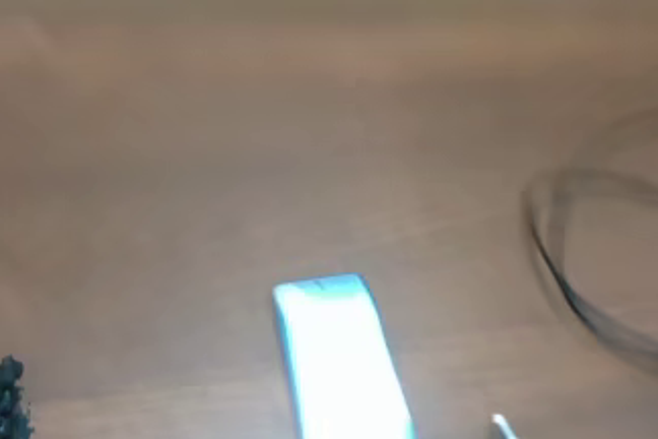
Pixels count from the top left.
Along the tool's pointing axis, how far past the tip is the phone at pixel <342, 397>?
(A) 19.9 cm
(B) 13.9 cm
(C) 28.6 cm
(D) 9.7 cm
=> C
